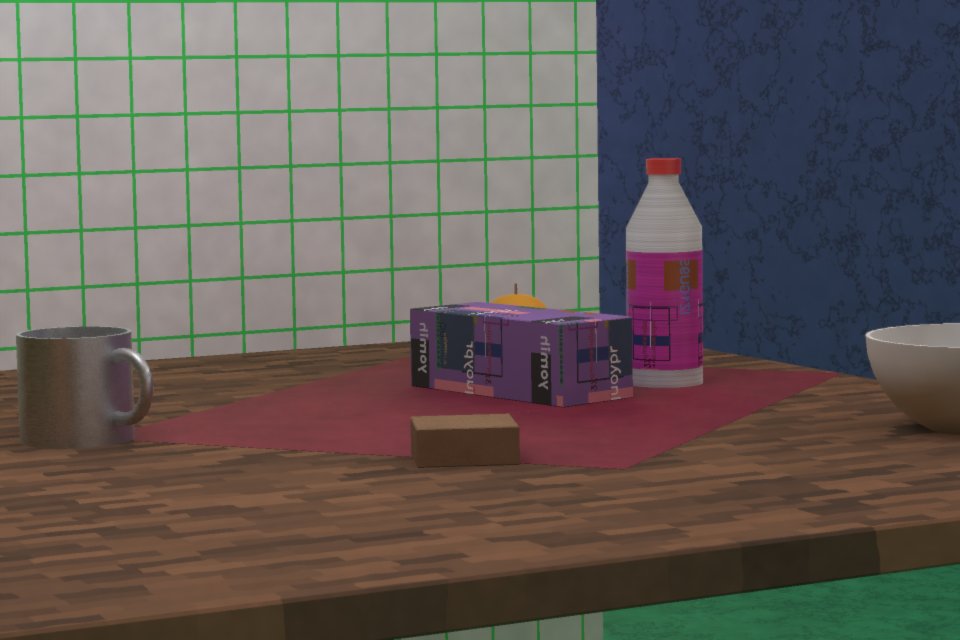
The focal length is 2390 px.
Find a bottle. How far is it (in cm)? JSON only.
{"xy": [665, 282], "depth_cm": 205.6}
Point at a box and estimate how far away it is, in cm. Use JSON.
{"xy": [522, 353], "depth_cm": 198.7}
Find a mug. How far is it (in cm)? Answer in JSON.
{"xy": [79, 387], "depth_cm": 177.8}
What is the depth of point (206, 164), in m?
2.340
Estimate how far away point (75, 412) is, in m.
1.779
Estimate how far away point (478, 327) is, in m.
2.027
